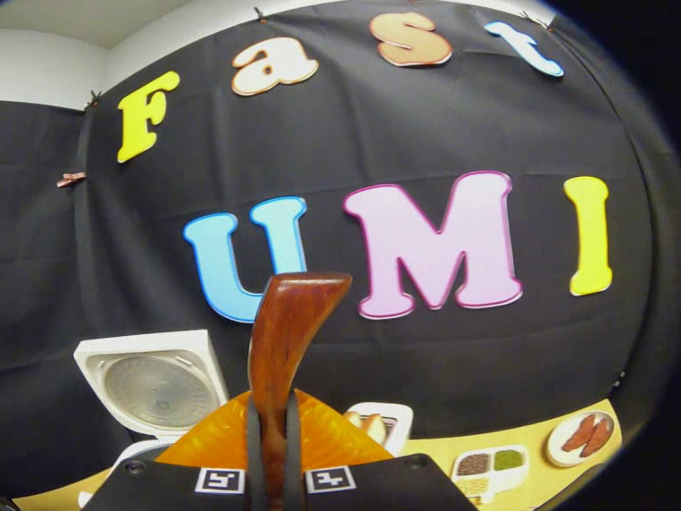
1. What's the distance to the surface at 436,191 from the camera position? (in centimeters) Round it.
55
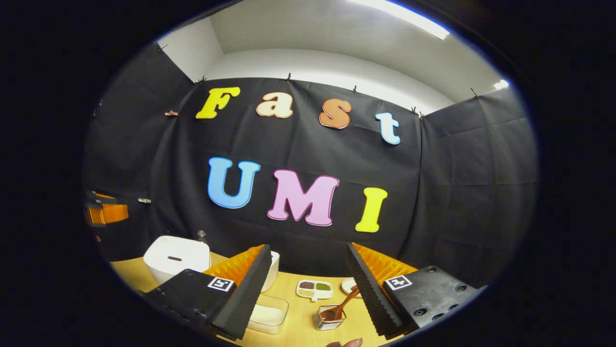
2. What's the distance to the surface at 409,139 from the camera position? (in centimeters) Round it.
95
